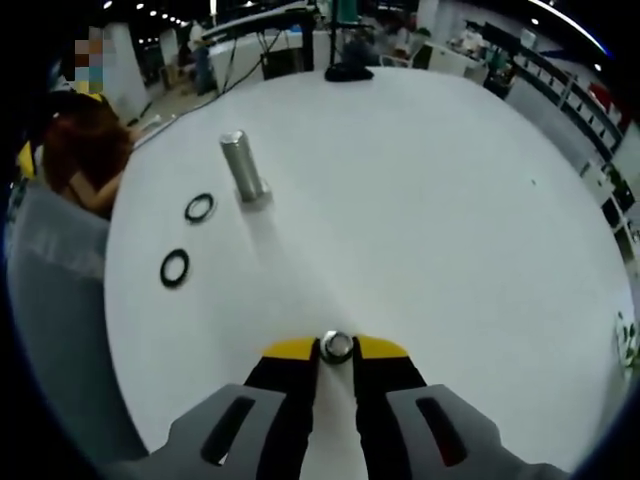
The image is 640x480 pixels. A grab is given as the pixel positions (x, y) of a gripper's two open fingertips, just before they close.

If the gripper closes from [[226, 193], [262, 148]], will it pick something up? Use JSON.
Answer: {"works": true}

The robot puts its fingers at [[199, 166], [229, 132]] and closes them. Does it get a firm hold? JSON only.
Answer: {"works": false, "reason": "misses"}

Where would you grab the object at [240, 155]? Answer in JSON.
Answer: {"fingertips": [[219, 180], [269, 159]]}

